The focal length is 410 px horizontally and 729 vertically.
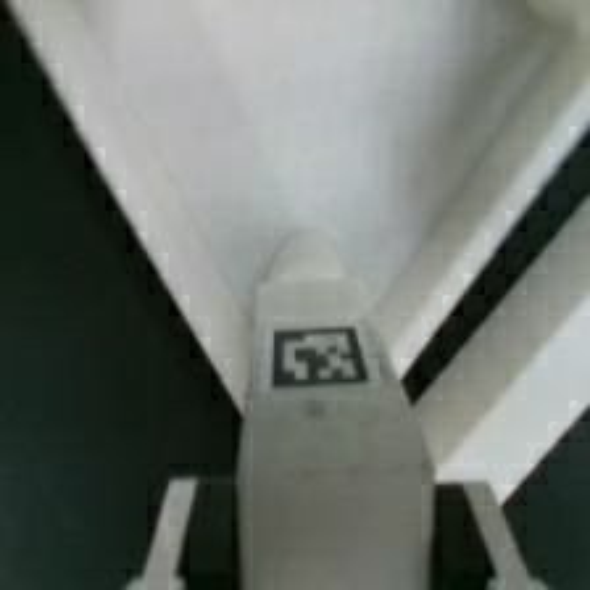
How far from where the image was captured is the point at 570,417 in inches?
5.66

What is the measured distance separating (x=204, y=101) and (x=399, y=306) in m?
0.085

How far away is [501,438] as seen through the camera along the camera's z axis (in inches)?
5.71

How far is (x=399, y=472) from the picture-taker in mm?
67

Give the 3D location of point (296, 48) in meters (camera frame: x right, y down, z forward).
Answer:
(-0.001, -0.049, 0.149)

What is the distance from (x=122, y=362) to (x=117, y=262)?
2.3 cm

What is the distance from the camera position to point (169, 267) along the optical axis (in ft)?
0.483

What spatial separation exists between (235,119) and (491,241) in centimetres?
9.6

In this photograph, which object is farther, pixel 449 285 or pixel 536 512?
pixel 536 512

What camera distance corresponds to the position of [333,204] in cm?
15.9

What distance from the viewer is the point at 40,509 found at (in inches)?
6.93

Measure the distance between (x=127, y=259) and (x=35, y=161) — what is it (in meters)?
0.038

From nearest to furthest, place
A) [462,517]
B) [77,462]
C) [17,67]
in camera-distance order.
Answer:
[462,517], [17,67], [77,462]

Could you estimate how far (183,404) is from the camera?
17.1 cm

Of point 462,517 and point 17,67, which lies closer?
point 462,517

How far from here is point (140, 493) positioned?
0.580ft

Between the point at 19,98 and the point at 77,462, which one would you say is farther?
the point at 77,462

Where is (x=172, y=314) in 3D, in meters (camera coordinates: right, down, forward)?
(-0.050, 0.005, 0.164)

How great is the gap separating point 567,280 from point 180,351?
0.144 metres

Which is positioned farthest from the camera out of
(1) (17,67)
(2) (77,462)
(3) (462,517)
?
(2) (77,462)

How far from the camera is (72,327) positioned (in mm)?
164

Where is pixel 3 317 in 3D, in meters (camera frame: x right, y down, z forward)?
(-0.115, 0.006, 0.163)
